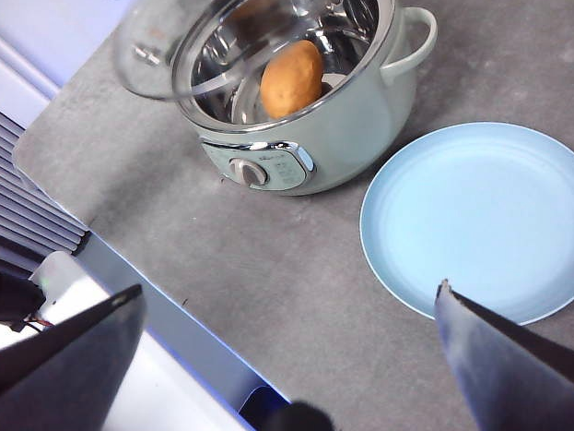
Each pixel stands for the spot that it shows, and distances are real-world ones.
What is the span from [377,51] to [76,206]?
1.608ft

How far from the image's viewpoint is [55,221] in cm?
157.3

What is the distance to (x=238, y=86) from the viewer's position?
1.646 ft

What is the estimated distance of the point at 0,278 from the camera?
1.596 feet

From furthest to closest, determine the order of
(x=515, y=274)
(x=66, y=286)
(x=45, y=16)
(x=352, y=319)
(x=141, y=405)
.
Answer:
(x=45, y=16)
(x=66, y=286)
(x=141, y=405)
(x=352, y=319)
(x=515, y=274)

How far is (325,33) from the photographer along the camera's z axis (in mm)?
478

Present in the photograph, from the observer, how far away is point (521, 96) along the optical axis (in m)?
0.428

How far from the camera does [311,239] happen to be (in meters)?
0.446

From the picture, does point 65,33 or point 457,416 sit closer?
point 457,416

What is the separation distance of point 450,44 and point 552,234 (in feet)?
0.861

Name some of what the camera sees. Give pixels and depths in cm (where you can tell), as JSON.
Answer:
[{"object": "orange-brown potato", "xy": [291, 78], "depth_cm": 42.5}, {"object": "dark grey table", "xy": [294, 273], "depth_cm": 43.5}, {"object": "steamer", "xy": [349, 120], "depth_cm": 37.1}, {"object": "lid", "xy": [160, 46]}]

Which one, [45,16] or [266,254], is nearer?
[266,254]

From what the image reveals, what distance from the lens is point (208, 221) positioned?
512 millimetres

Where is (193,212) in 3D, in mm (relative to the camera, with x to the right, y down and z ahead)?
(-119, -4, 529)

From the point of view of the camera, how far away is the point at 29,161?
72.4cm

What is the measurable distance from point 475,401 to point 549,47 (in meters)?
0.463

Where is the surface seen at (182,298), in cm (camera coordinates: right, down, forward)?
(-11.8, 9.4, 47.4)

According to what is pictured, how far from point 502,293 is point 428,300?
0.059 meters
